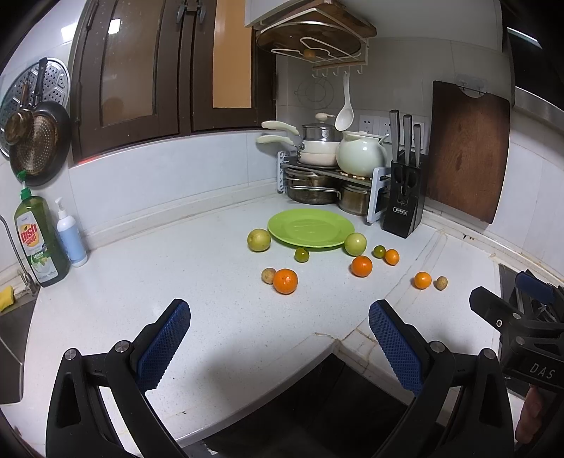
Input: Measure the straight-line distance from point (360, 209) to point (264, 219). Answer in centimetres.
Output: 30.2
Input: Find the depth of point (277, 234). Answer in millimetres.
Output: 504
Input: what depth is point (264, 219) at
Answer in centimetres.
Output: 62.0
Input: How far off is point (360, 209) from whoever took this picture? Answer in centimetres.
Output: 64.4
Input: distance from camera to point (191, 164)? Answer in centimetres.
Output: 59.8
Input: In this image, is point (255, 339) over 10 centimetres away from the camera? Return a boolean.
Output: True
